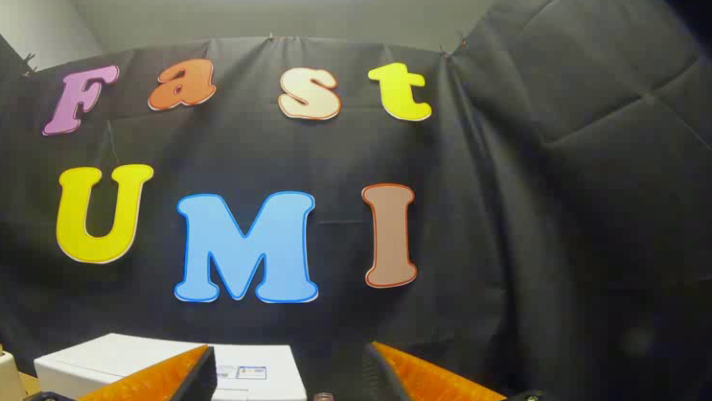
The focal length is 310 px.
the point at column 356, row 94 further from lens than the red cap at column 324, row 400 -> Yes
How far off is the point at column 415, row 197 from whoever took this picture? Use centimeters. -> Depth: 83.4 centimeters.
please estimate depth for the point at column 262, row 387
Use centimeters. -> About 30.9 centimeters.
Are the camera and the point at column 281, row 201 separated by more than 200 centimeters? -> No
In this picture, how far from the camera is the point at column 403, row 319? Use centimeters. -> I'd say 72.6 centimeters.
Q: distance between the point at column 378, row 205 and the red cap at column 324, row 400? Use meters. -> Around 0.548 meters.
